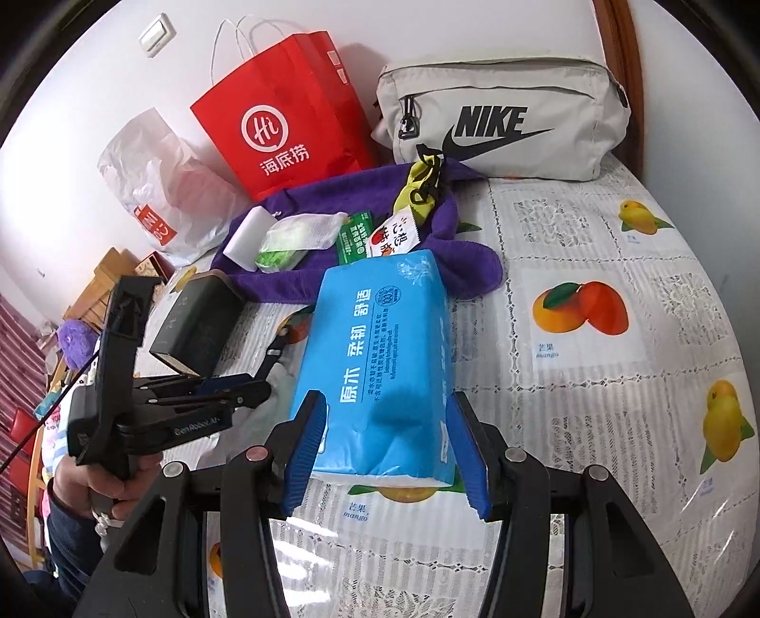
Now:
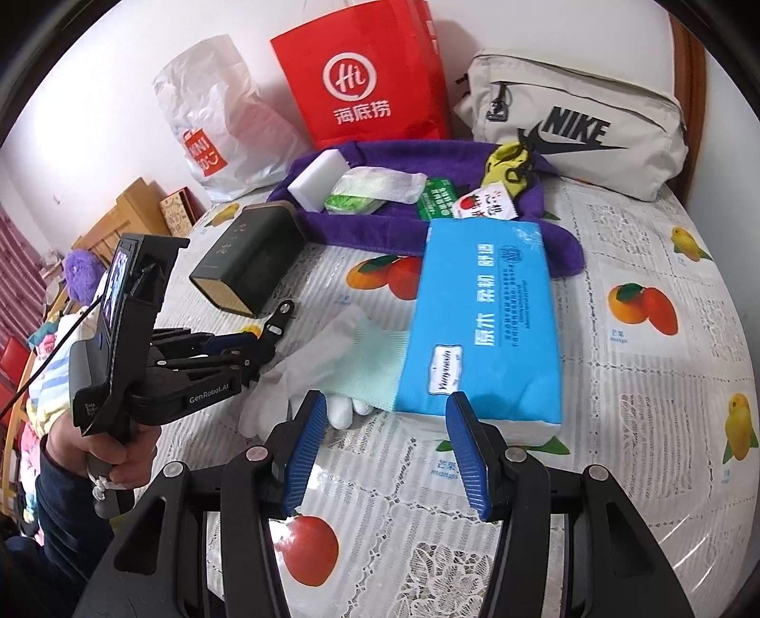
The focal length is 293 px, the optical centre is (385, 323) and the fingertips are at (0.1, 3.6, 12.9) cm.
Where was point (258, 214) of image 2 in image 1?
[196, 285]
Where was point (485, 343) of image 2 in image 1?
[348, 400]
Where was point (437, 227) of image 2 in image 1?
[327, 279]
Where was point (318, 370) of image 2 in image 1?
[251, 426]
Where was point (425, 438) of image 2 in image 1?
[338, 482]
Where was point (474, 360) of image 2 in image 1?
[338, 418]
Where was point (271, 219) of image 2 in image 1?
[206, 289]
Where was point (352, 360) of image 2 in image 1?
[272, 417]
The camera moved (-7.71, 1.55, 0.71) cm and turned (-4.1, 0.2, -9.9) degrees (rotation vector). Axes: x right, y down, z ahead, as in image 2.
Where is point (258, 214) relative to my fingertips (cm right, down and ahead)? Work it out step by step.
Same point in image 1: (196, 285)
Lens distortion: too large to triangulate
Estimated depth: about 28.8 cm
Right of the camera: about -14.2 cm
Down from the camera: about -12.2 cm
Offset = (right, down, depth) - fingertips = (-14.2, -12.2, 28.8) - (0.1, 3.6, 12.9) = (-14.3, -15.8, 15.9) cm
Between the fingers? no
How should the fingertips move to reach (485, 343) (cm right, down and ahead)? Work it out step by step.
Same point in image 1: (348, 400)
Lens distortion: small
With the camera's turn undone = (348, 400) rotated by (4.1, -0.2, 9.9) degrees = (337, 371)
Parallax in x = 337 - 485 = -148 px
Pixels from centre = 337 - 385 = -48 px
Depth = (focal length * move right - pixels from centre * move ahead) / parallax = (293 * (-7.71) - (-48) * 0.71) / (-148) = (-2259.03 - (-34.08)) / (-148) = -2224.95 / (-148) = 15.0 cm
Right of the camera: about 5.3 cm
Down from the camera: about 1.1 cm
Offset = (right, down, depth) - fingertips = (5.3, 1.1, 15.0) - (0.1, 3.6, 12.9) = (5.2, -2.5, 2.1) cm
Between the fingers? no
